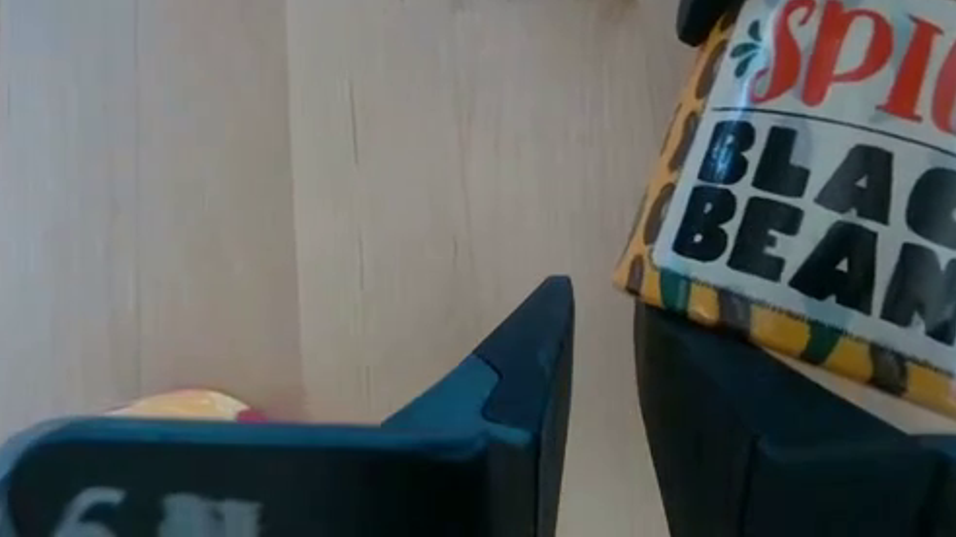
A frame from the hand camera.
For a straight-on approach to the can at <857, 216>, what lateral and vertical repositioning does the gripper need first? 26 mm right and 28 mm up.
